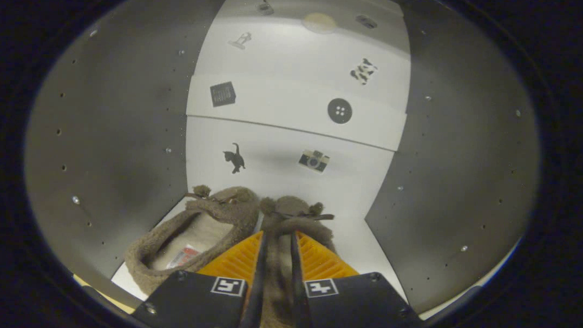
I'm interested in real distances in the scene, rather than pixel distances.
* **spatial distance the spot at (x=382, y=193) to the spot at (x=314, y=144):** 154 mm
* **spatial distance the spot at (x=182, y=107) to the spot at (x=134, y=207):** 174 mm
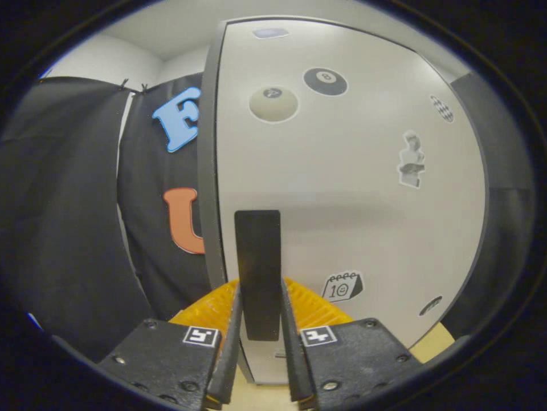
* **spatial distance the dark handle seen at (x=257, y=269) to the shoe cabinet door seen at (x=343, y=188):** 95 mm
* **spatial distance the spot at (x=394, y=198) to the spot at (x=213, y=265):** 169 mm
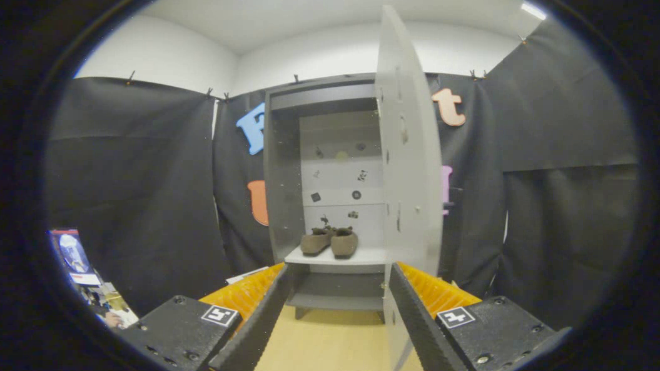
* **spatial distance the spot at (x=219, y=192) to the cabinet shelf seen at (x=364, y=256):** 987 mm
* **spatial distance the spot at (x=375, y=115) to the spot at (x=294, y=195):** 511 mm
